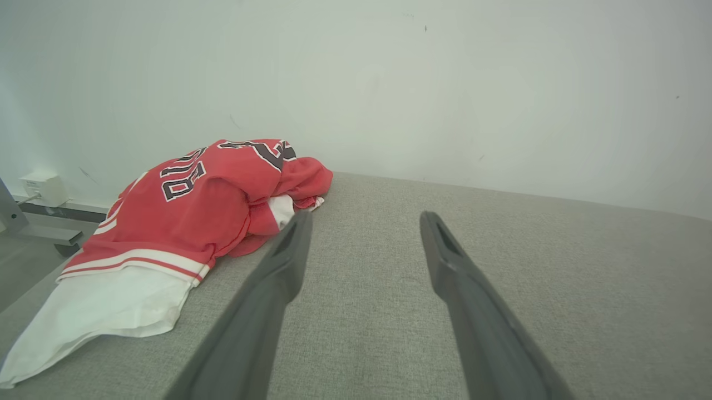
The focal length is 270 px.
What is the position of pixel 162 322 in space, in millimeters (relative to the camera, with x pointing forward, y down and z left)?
(209, 90, 155)

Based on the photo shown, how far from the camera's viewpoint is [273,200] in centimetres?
27.5

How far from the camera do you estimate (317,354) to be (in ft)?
0.66

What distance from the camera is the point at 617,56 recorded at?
50.0 cm

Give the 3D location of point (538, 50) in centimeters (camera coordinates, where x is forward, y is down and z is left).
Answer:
(50.7, -31.3, -35.6)

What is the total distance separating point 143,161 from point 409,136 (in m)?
0.67

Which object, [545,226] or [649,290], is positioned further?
[545,226]

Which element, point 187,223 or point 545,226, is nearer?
point 187,223

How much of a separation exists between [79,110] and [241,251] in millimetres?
721

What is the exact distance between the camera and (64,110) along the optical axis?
624mm

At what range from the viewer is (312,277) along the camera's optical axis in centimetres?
25.9

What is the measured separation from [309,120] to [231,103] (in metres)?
0.18

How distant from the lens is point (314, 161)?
14.18 inches

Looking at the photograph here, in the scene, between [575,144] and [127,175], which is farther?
[127,175]

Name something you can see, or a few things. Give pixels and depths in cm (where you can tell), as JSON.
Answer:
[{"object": "garment", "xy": [189, 210], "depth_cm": 23.5}, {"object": "metal frame leg", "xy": [34, 230]}, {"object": "white wall box", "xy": [41, 188]}]

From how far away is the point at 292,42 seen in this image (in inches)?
20.86

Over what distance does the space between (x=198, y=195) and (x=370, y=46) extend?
462 mm

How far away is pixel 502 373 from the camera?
0.06 m
